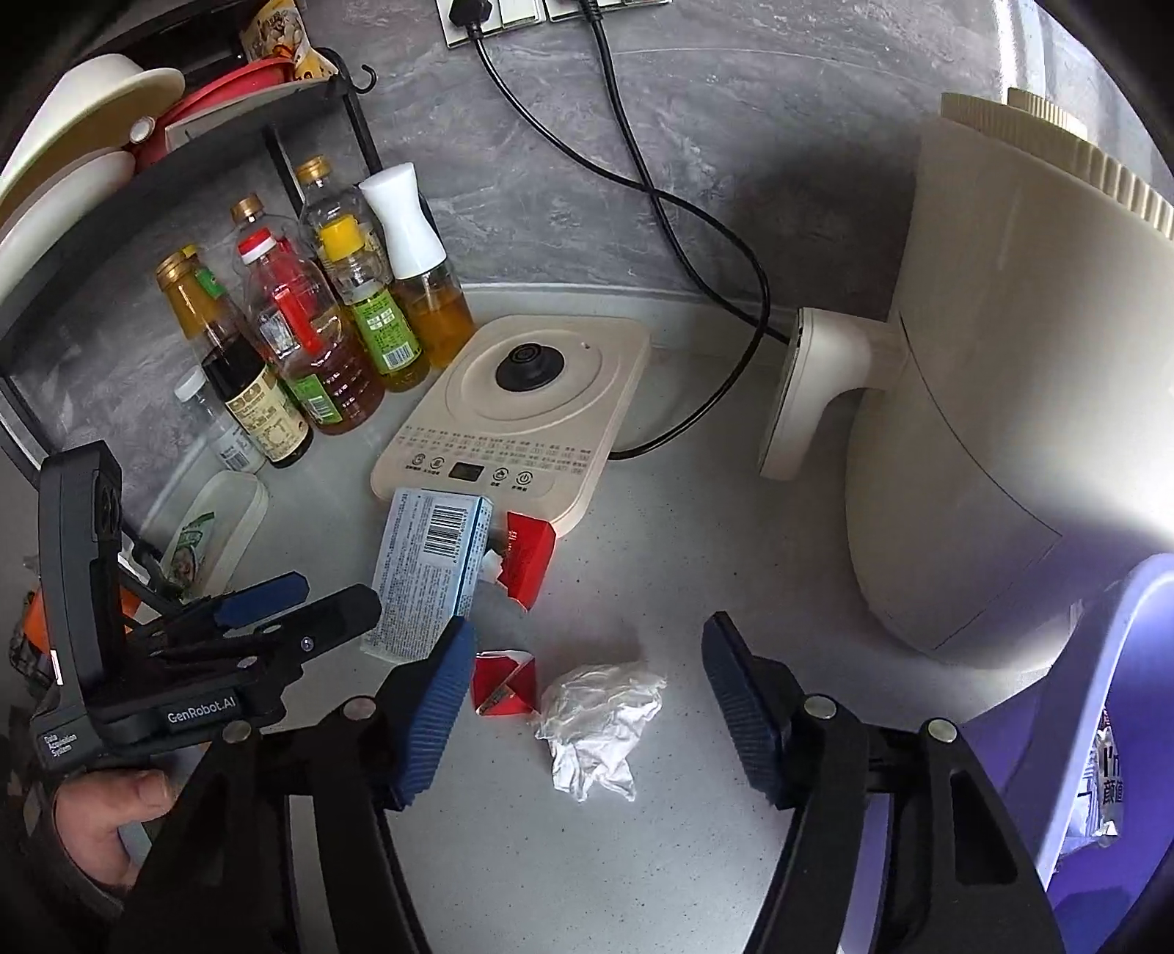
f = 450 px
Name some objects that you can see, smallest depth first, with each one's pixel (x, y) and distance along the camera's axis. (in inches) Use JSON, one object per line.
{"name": "crumpled white plastic bag", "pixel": [591, 718], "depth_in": 7.8}
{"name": "white electric kettle base", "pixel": [527, 418], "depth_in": 12.5}

